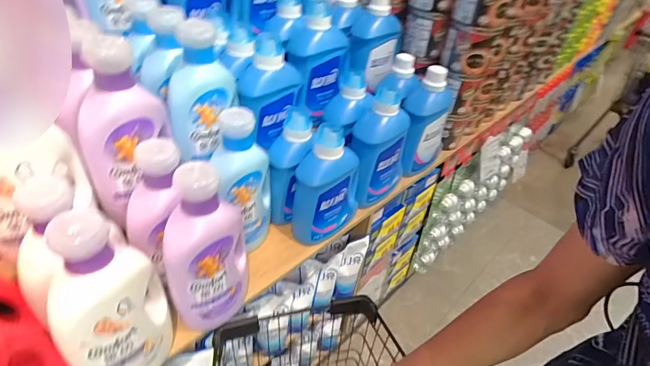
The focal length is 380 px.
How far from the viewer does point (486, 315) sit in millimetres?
414

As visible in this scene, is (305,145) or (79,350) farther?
(305,145)

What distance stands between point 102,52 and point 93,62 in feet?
0.063

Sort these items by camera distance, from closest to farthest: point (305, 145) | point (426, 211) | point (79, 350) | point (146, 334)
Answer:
point (79, 350), point (146, 334), point (305, 145), point (426, 211)

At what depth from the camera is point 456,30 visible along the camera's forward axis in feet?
3.461

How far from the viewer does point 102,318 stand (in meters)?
0.483

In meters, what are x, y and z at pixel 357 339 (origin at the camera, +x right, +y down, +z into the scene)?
(0.078, 0.373, 0.905)

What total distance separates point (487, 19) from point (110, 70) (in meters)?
0.909

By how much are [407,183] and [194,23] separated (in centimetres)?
70.2

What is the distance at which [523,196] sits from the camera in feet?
7.484

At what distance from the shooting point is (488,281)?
1.780 meters

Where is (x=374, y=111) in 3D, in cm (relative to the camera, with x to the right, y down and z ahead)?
(11.4, -16.5, 87.0)

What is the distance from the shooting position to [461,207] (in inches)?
58.85

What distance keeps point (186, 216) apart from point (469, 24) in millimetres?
882

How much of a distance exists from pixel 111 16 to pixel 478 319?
85.6 centimetres

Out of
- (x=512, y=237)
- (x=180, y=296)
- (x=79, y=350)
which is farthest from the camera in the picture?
(x=512, y=237)

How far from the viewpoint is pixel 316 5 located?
0.863 m

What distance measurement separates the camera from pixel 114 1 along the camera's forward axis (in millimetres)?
778

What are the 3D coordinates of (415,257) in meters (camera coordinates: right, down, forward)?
(0.361, 0.299, 1.514)

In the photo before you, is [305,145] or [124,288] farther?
[305,145]

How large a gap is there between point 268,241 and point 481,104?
0.868 metres

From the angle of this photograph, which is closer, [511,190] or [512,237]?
[512,237]

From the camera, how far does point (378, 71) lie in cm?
110.0
